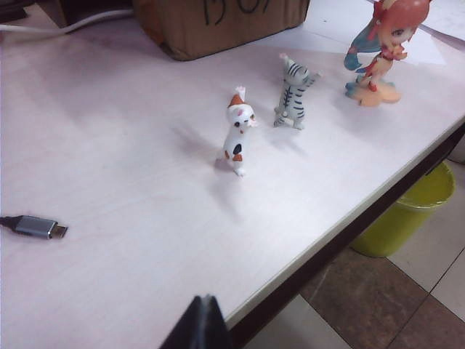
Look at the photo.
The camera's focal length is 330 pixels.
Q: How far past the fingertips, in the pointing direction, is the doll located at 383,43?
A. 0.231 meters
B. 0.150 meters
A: A
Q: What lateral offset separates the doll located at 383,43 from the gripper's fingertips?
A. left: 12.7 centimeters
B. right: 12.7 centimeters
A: B
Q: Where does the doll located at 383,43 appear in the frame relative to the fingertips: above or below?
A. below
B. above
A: B
